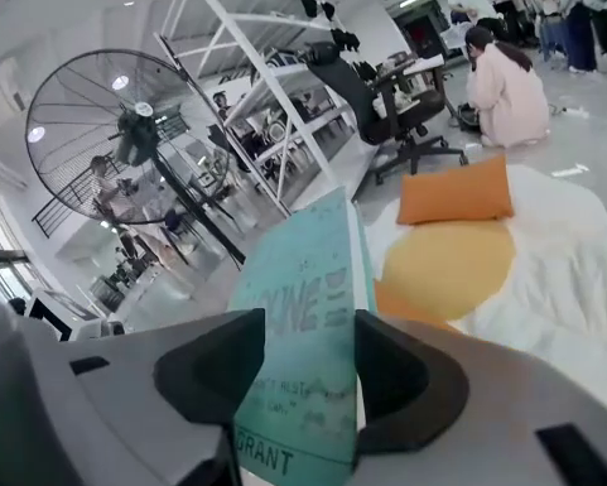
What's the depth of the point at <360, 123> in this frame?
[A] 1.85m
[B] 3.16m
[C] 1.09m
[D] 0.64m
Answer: C
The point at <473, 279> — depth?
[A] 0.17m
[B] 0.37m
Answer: B
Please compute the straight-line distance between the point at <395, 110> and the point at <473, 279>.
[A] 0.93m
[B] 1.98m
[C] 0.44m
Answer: A
